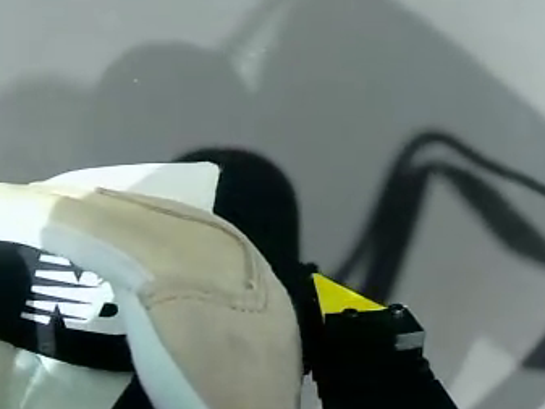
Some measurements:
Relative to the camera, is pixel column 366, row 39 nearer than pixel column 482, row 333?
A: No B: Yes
B
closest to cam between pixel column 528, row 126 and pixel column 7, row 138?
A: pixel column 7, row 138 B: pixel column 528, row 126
A
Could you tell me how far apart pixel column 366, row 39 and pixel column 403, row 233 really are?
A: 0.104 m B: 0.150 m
A
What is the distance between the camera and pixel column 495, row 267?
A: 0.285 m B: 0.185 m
B
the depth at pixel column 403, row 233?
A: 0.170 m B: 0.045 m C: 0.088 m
A
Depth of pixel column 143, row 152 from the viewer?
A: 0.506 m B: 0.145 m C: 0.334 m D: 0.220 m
B
